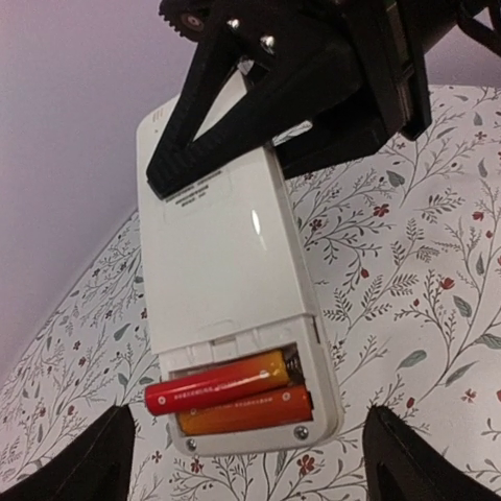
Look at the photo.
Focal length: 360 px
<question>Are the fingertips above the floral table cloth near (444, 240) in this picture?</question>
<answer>No.</answer>
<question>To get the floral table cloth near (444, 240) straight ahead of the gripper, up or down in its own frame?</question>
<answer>Shift down.</answer>
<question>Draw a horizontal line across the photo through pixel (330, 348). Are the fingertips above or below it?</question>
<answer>In the photo, the fingertips are below pixel (330, 348).</answer>
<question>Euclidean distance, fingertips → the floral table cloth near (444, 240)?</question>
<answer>Something like 0.28 meters.</answer>
